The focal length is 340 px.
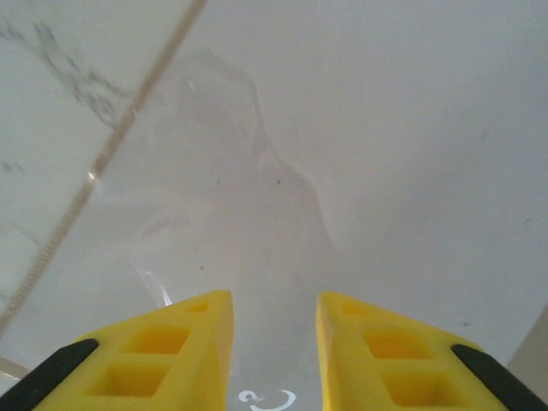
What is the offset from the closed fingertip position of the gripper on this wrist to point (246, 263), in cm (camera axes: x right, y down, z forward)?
(-1.3, -0.2, 6.1)

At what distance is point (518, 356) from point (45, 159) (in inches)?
9.63

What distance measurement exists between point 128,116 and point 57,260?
7.2 centimetres

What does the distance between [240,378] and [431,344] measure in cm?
11.9

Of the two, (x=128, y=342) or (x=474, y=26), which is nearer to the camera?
(x=128, y=342)

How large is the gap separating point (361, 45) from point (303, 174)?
0.213 feet

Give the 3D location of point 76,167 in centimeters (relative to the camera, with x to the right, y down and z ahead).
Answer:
(-8.8, -1.6, 14.8)

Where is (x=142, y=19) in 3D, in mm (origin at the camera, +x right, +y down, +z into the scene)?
(-58, -82, 147)

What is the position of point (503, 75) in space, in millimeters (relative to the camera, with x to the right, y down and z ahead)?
(110, -61, 158)

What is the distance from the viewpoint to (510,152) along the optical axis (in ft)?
0.526

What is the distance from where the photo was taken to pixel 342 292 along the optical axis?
0.523ft

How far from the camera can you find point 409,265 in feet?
0.527

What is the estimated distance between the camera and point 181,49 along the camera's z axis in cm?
14.9

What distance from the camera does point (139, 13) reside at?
14.7 cm

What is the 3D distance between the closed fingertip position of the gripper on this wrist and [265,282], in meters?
0.062

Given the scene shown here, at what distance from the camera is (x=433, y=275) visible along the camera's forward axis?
162 millimetres

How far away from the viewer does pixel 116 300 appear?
153 mm

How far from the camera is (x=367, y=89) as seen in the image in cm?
15.5

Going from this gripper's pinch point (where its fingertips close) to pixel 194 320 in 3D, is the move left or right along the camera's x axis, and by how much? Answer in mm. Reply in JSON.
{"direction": "left", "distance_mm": 18}

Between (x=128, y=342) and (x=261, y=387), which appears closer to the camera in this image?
(x=128, y=342)

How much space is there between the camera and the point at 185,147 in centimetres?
15.1

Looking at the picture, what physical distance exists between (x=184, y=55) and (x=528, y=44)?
16.2cm

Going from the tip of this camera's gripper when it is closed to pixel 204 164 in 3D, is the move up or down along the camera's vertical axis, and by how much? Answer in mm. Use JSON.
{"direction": "up", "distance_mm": 47}

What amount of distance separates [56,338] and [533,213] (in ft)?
0.769

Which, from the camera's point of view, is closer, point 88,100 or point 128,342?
point 128,342
